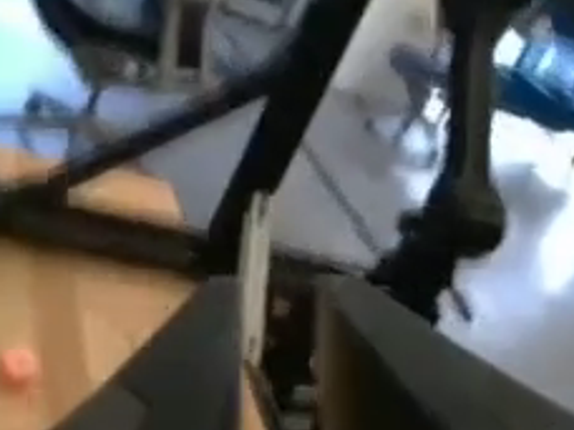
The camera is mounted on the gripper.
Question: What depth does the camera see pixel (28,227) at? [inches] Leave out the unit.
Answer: 28.1

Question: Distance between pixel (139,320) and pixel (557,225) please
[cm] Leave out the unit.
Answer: 407.3

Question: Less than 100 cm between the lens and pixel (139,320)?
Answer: Yes

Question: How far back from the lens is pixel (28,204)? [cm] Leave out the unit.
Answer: 71.3

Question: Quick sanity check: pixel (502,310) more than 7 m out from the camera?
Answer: No

